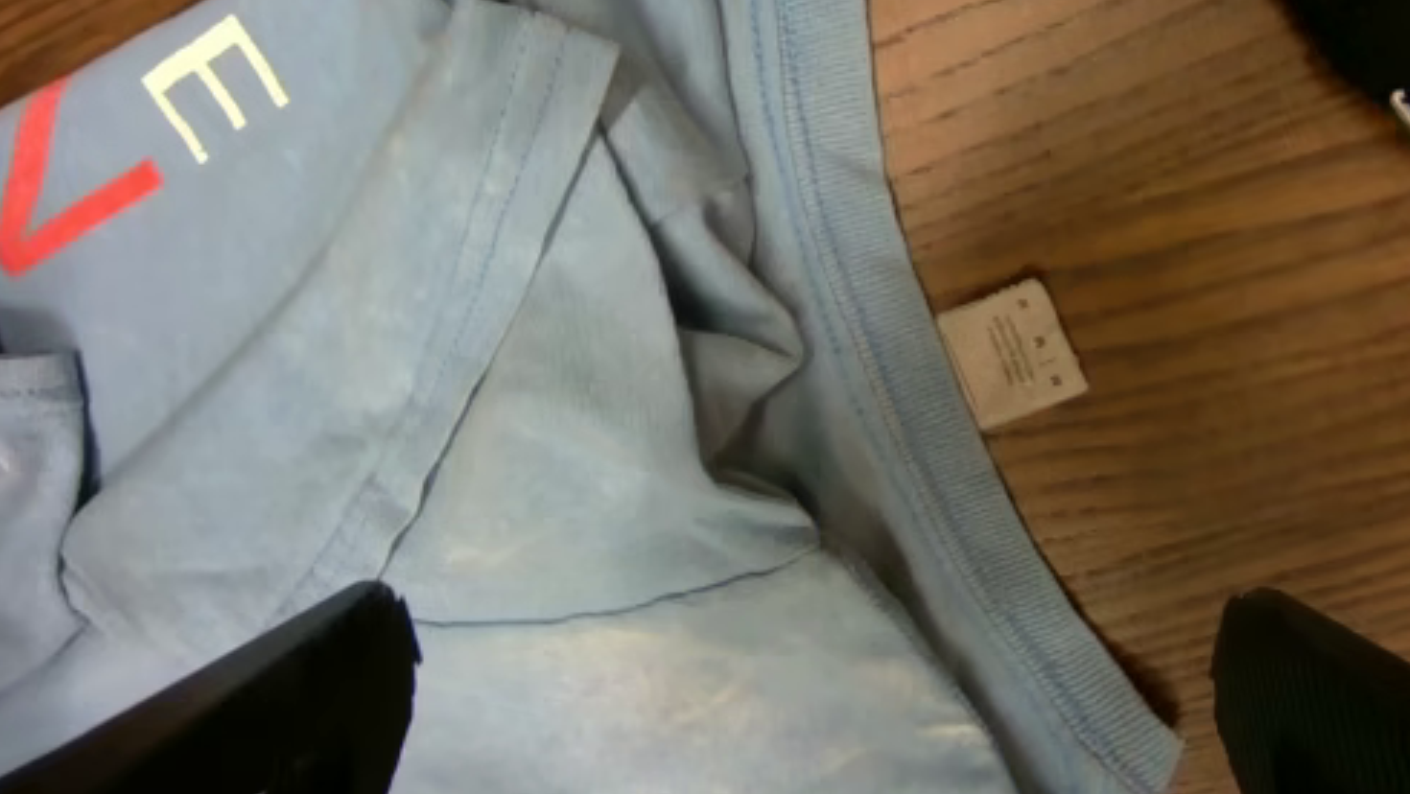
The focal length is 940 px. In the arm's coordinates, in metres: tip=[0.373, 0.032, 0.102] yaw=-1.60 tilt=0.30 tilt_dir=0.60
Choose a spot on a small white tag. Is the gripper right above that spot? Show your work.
Small white tag: at (1002, 332)
Spot straight below the gripper: (905, 364)
Offset right in the picture ~ 0.021 m
Offset up in the picture ~ 0.009 m
Picture right, in the arm's axes = (cos(yaw), sin(yaw)) = (cos(-1.60), sin(-1.60)) = (-0.029, -1.000)
Picture up, in the arm's axes = (-sin(yaw), cos(yaw)) = (1.000, -0.029)
Move = offset right * picture right + offset up * picture up = 0.021 * (-0.029, -1.000) + 0.009 * (1.000, -0.029) = (0.008, -0.021) m
Target = tip + move = (0.373, 0.032) + (0.008, -0.021) = (0.381, 0.011) m
Length of the move = sqrt(0.008**2 + (-0.021)**2) = 0.022 m
Lined up (within 0.02 m)? 0.022 >= 0.02, so no
